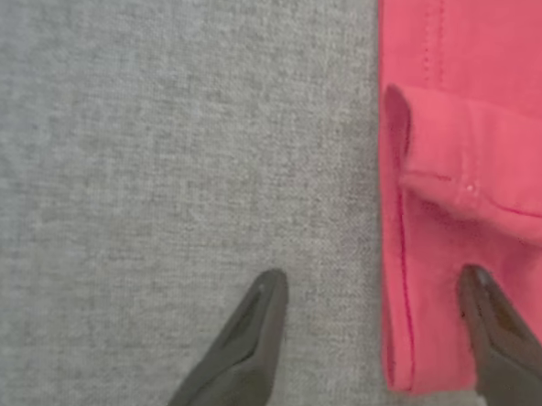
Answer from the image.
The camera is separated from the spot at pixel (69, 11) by 10.8 centimeters.
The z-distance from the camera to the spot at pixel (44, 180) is 10.3 centimeters.
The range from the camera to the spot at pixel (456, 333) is 10.2 centimeters.
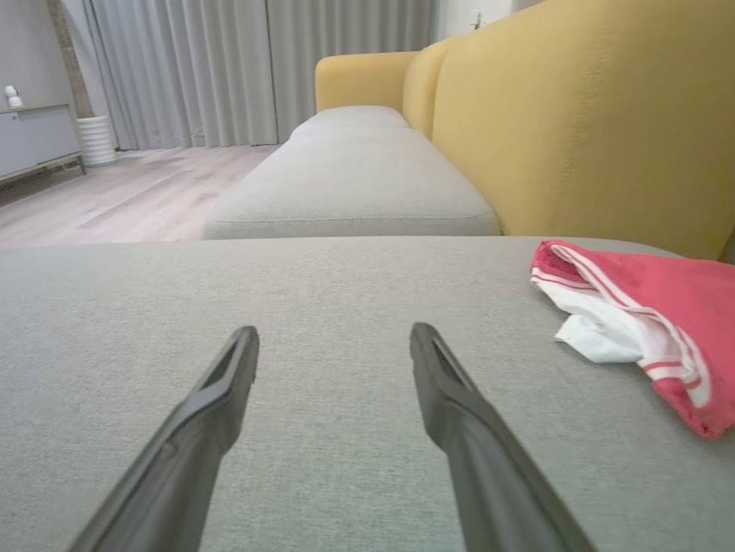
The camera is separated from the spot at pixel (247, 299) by 32.0 centimeters.
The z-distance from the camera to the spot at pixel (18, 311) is 30.4 centimeters.
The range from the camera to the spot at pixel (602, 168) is 58.5 centimeters.
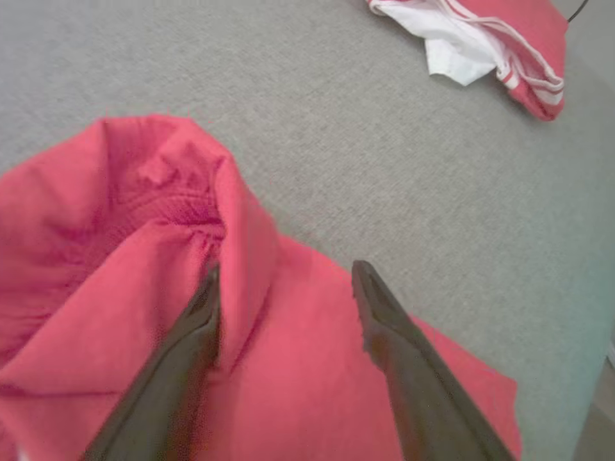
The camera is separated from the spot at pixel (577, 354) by 19.4 centimeters.
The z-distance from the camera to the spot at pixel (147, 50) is 18.8 centimeters.
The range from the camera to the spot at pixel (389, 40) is 24.8 centimeters.
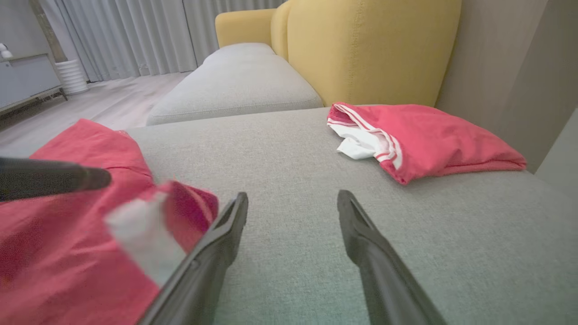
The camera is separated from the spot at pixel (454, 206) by 22.7 centimeters.
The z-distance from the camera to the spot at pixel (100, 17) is 294.3 centimeters.
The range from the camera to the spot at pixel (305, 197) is 24.1 centimeters.
